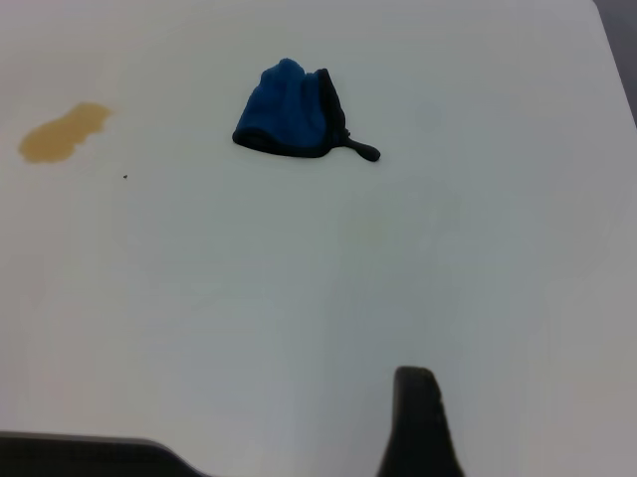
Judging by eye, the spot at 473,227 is 57.1 centimeters from the camera.
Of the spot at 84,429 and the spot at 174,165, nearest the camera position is the spot at 84,429.
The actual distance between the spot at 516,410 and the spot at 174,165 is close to 38.1 centimeters.
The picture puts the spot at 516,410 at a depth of 47.8 centimeters.
